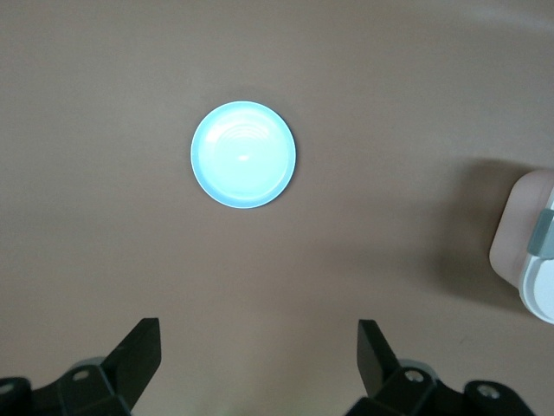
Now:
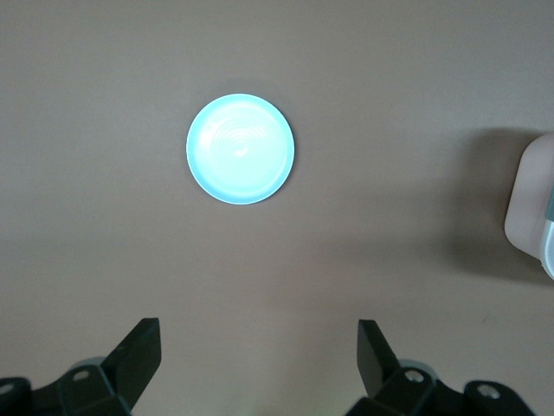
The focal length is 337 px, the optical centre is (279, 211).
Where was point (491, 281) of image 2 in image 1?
[471, 304]
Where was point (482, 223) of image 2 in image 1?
[469, 248]
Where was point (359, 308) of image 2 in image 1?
[346, 316]
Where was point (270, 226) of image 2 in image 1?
[265, 231]
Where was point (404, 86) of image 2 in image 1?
[407, 109]
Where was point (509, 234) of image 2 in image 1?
[493, 262]
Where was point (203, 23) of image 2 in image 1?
[219, 29]
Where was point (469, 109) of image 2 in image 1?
[467, 138]
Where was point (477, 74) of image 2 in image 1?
[478, 106]
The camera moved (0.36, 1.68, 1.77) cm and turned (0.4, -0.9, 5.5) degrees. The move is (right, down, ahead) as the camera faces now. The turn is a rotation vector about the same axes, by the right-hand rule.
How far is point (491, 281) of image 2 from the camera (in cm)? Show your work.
Same point in image 1: (471, 304)
Lens distortion: small
Corrected for the turn = (471, 304) rotated by (-0.4, 0.9, -5.5) degrees = (487, 288)
Disparity in y = 288 − 281 = 7 px, too small to triangulate
Estimated depth ≈ 60.0 cm
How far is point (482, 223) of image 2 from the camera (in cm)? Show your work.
Same point in image 1: (469, 248)
Lens distortion: small
Corrected for the turn = (469, 248) rotated by (-0.4, 0.9, -5.5) degrees = (479, 232)
Disparity in y = 232 − 223 = 9 px, too small to triangulate
Estimated depth ≈ 58.4 cm
